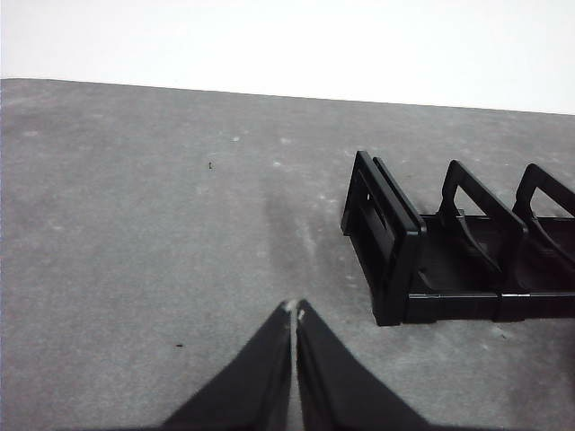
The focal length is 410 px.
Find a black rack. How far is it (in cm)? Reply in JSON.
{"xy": [498, 265], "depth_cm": 29.7}
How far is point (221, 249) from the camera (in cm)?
33.6
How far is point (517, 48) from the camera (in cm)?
69.8
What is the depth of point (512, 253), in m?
0.275
